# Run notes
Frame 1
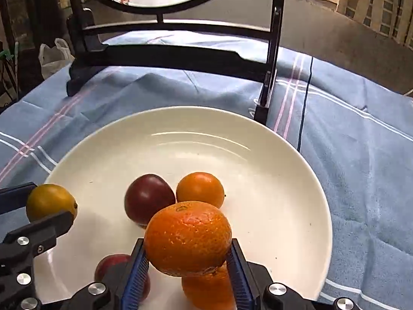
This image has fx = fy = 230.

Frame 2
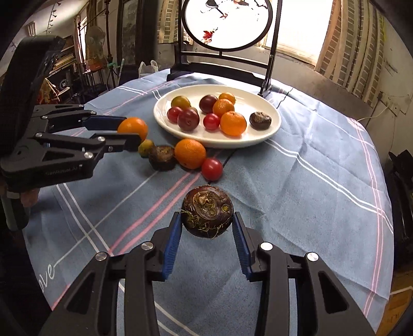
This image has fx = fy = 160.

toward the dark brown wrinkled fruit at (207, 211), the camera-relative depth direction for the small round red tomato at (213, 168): closer
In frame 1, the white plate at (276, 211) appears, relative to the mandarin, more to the right.
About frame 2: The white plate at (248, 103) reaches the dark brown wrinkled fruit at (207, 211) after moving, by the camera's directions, 10 cm left, 20 cm down and 24 cm back.
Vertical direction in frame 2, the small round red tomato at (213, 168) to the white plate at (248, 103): up.
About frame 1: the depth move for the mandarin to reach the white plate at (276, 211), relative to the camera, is farther
